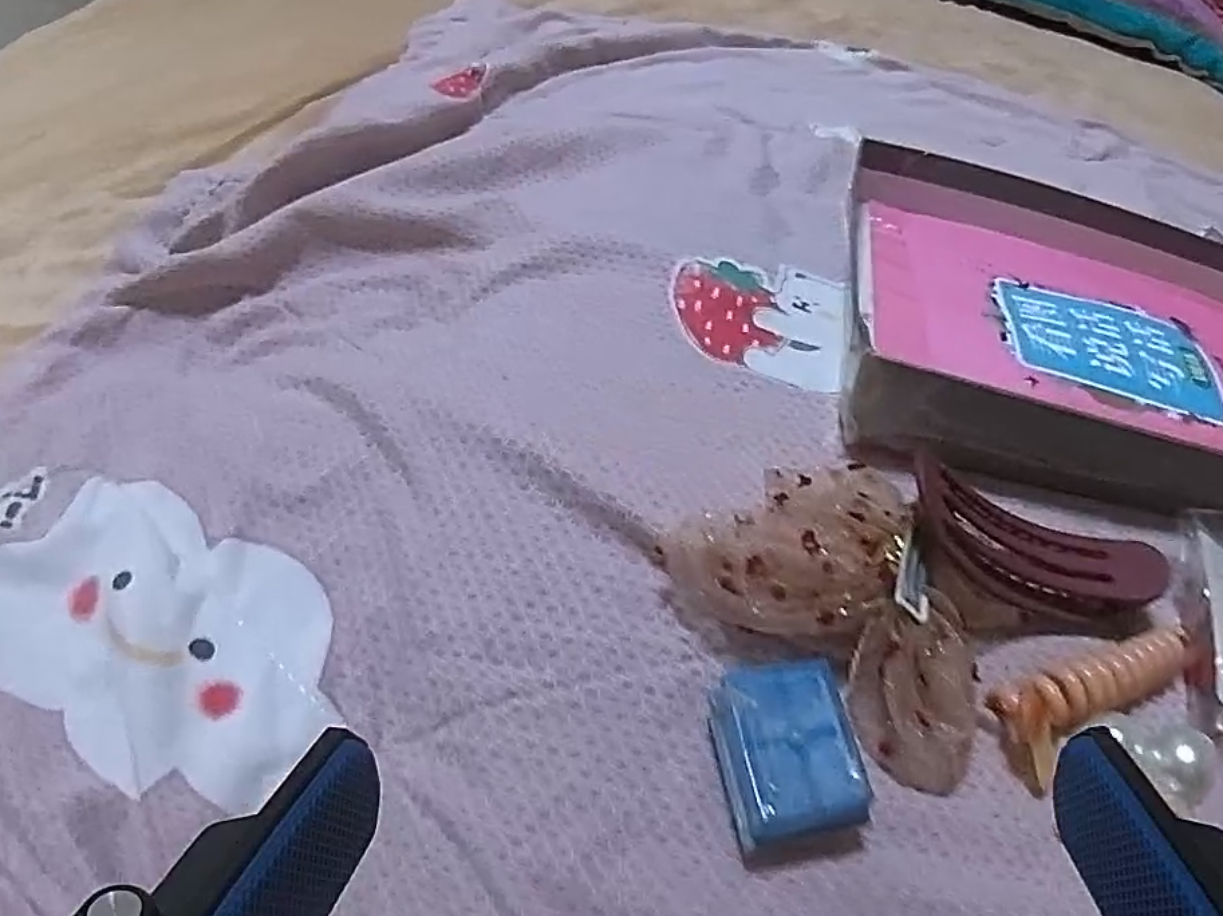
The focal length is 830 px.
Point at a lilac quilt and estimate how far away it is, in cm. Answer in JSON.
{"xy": [366, 438], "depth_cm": 26.6}
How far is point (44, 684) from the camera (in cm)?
17.9
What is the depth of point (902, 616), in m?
0.212
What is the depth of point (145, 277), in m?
0.289
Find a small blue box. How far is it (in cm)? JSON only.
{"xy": [782, 739], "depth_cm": 19.2}
